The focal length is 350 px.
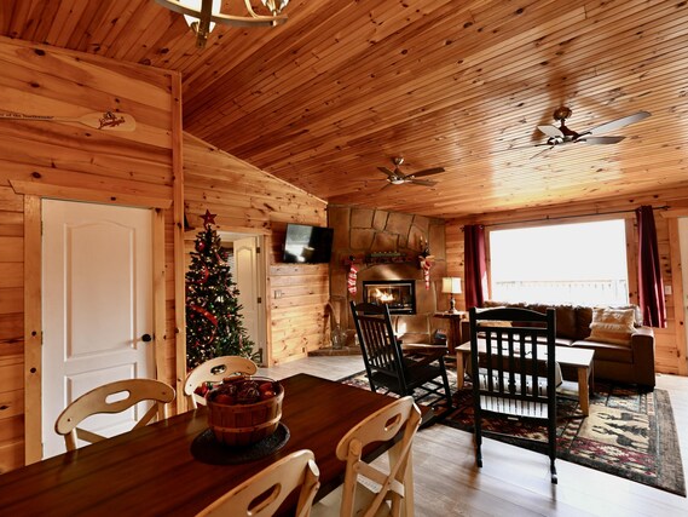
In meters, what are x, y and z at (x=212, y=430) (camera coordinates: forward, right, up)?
(1.31, -0.51, -0.66)

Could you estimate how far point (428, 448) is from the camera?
2765mm

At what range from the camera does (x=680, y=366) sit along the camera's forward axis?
4.78m

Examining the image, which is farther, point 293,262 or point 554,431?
point 293,262

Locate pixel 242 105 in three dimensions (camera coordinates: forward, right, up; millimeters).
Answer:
(3559, -1061, 1582)

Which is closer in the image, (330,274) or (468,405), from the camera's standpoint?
(468,405)

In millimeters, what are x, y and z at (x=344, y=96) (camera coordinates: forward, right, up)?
(3241, -7, 1512)

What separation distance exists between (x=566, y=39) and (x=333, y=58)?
1.63 metres

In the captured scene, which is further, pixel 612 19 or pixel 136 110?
pixel 136 110

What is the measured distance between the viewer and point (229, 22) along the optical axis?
1.41 metres

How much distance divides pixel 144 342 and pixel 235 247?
3143 mm

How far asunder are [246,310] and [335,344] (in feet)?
5.44

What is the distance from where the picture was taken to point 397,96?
10.4 feet

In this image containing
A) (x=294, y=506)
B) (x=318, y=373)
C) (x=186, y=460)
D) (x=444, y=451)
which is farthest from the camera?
(x=318, y=373)

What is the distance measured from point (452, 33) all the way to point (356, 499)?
9.36 feet

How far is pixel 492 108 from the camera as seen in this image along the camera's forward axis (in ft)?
10.6

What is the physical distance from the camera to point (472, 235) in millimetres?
6822

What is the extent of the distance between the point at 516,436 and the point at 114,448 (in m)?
2.92

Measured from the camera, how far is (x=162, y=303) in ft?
9.17

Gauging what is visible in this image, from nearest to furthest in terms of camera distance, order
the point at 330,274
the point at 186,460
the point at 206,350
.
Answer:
the point at 186,460 < the point at 206,350 < the point at 330,274

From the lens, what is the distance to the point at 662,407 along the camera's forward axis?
11.6 ft

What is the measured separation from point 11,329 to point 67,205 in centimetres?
90

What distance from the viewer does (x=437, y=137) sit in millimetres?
3807
